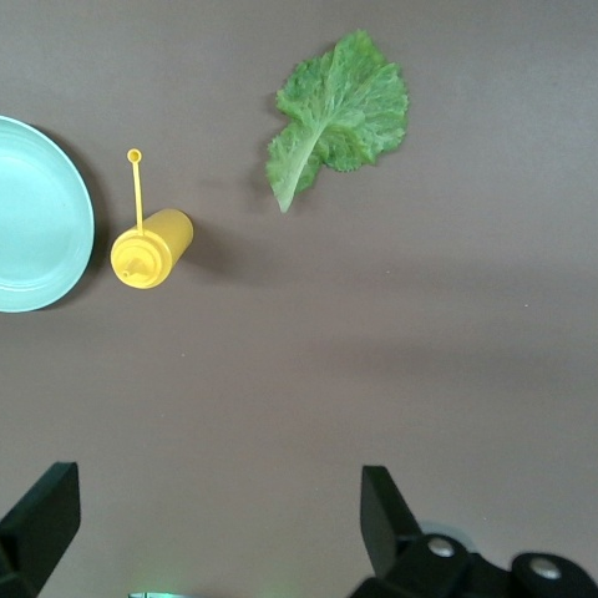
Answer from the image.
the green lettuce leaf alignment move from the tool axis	Right by 3.7 inches / up by 8.4 inches.
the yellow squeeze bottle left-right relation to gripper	Left.
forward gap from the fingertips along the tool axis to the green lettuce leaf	12.1 inches.
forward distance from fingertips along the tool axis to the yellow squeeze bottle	8.2 inches.
